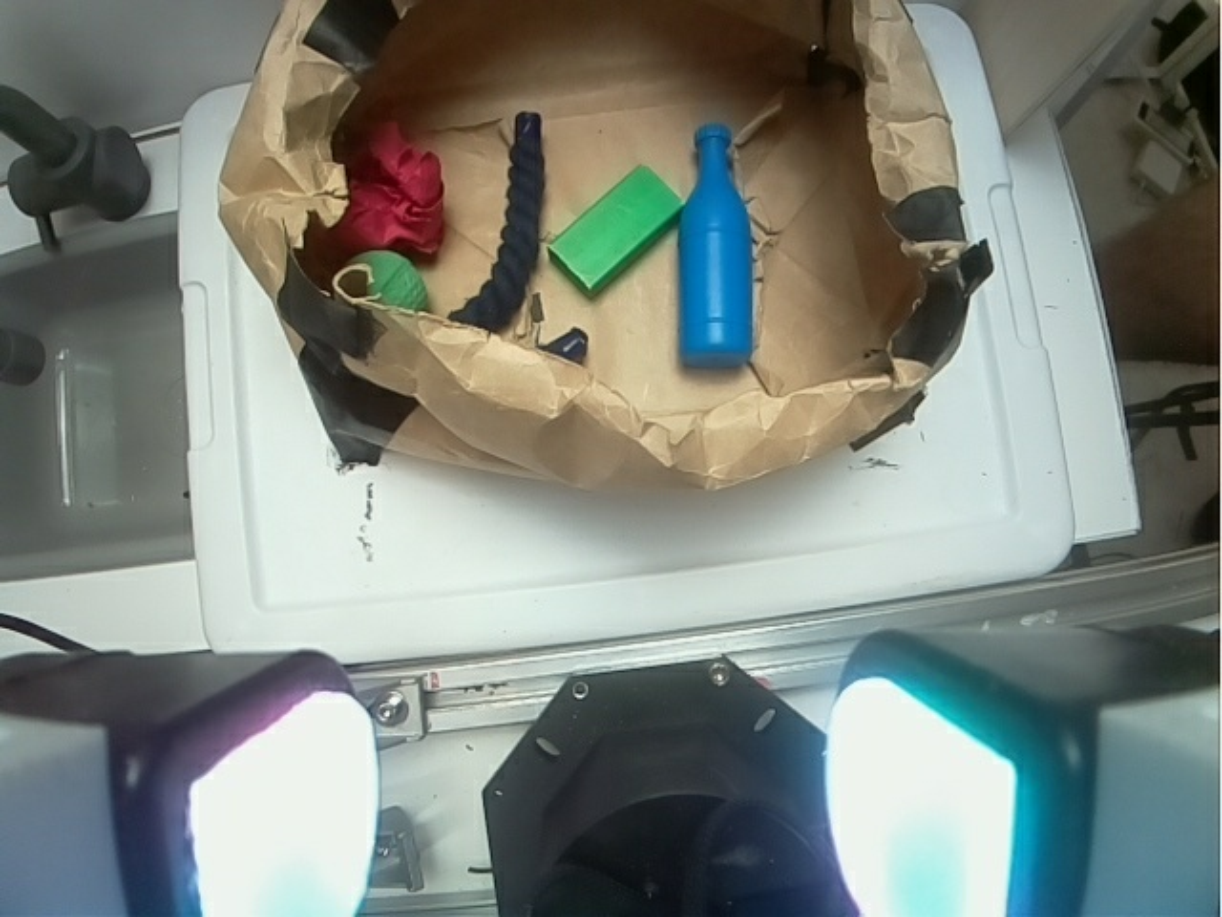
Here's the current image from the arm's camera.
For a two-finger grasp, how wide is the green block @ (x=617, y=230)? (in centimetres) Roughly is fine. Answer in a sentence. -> The real width of the green block @ (x=617, y=230) is roughly 3 centimetres.
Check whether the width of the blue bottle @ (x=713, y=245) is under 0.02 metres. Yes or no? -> No.
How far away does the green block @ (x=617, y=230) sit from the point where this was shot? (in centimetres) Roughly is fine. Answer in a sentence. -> The estimated depth of the green block @ (x=617, y=230) from the camera is 29 centimetres.
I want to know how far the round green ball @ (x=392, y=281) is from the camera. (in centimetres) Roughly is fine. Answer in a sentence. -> The depth of the round green ball @ (x=392, y=281) is 26 centimetres.
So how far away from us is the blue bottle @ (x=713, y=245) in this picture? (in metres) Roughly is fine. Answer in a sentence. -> The distance between the lens and the blue bottle @ (x=713, y=245) is 0.27 metres.
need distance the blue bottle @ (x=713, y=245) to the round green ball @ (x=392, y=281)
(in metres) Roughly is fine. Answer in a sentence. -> In the real scene, the blue bottle @ (x=713, y=245) and the round green ball @ (x=392, y=281) are separated by 0.14 metres, point to point.
